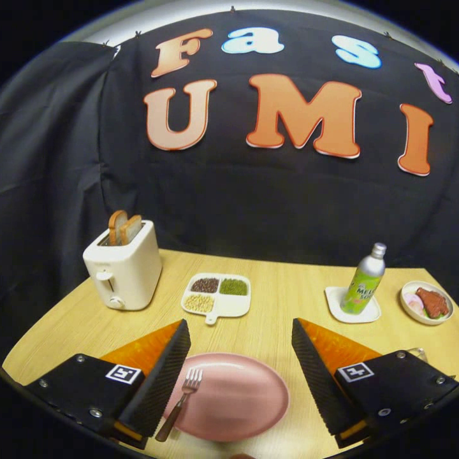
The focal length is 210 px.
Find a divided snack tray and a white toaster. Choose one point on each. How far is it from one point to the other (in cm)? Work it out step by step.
Divided snack tray: pixel (218, 305), depth ~ 44.2 cm
White toaster: pixel (124, 266), depth ~ 34.8 cm
Difference in the image plane ~ 20.1 cm
Depth difference = 44.2 - 34.8 = 9.4 cm
Distance = sqrt(difference in the image plane**2 + depth difference**2) = sqrt(20.1**2 + 9.4**2) = 22.2 cm
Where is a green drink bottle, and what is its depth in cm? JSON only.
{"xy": [368, 276], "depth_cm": 35.7}
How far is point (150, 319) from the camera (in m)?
0.391
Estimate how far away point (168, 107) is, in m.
0.575
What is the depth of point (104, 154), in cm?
67.1
